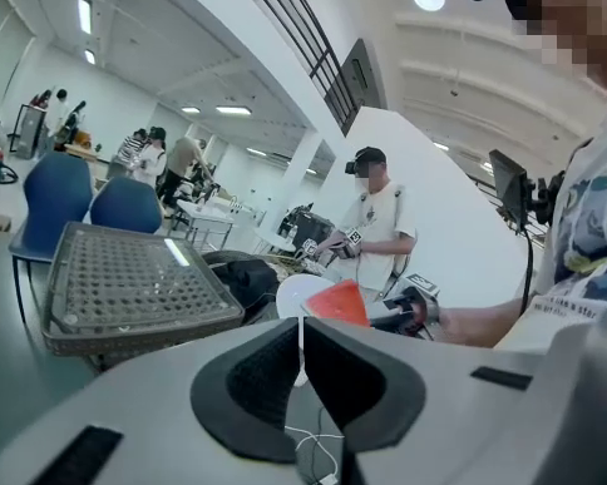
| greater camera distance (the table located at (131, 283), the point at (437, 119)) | The point at (437, 119) |
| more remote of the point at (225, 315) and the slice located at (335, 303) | The point at (225, 315) |
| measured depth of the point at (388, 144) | 330 cm |
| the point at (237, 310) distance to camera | 68 cm |
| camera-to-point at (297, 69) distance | 189 cm |
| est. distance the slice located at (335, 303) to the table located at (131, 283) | 68 cm |
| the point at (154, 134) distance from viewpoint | 186 cm |
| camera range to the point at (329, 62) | 242 cm |
